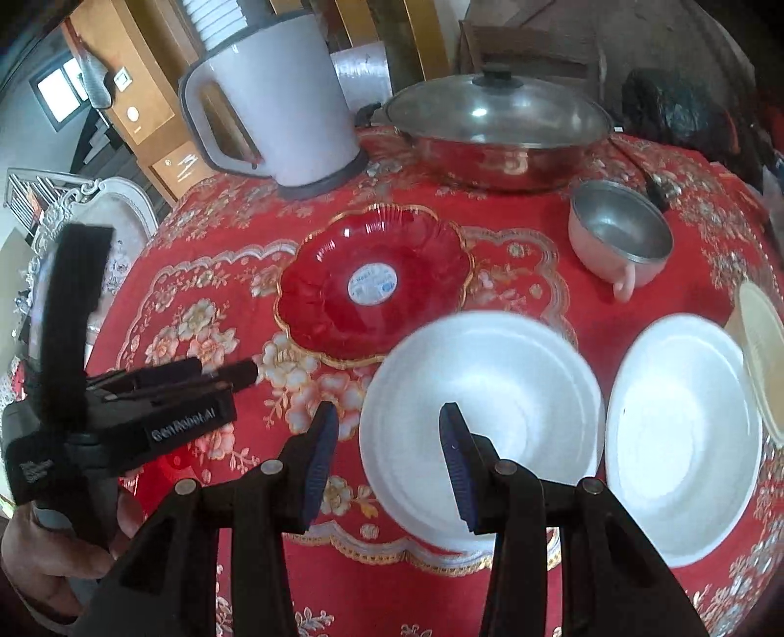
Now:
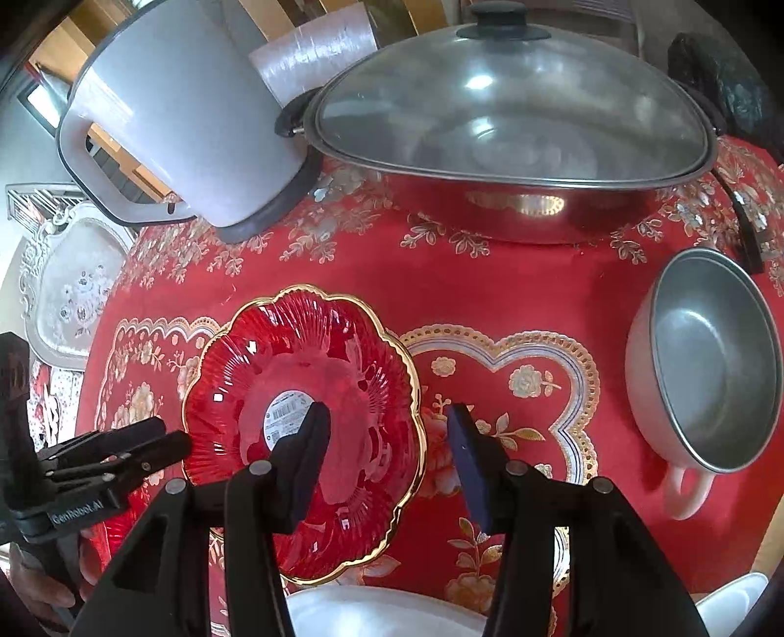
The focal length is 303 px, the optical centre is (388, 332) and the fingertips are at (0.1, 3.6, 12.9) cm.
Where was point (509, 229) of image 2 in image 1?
[500, 179]
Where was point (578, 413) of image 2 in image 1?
[549, 262]
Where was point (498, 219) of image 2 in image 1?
[493, 175]
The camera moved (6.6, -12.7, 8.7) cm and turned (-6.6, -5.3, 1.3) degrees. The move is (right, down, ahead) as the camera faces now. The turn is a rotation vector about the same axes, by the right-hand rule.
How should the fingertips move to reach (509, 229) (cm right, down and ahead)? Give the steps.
Match in image 1: (500, 179)
Lens distortion: too large to triangulate
Depth: about 13.3 cm
Right of the camera: about 5.9 cm
Down from the camera: about -5.0 cm
From the fingertips = (right, down, depth) - fingertips = (5.9, -5.0, 13.3) - (0.1, 3.6, 12.9) = (5.8, -8.6, 0.4) cm
Would closing now pinch that exact spot? no
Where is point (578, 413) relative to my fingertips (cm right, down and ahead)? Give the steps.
Match in image 1: (549, 262)
Lens distortion: too large to triangulate
Depth: about 12.1 cm
Right of the camera: about 9.1 cm
Down from the camera: about 3.9 cm
From the fingertips = (right, down, depth) - fingertips = (9.1, 3.9, 12.1) - (0.1, 3.6, 12.9) = (9.0, 0.3, -0.8) cm
Would closing now pinch that exact spot? no
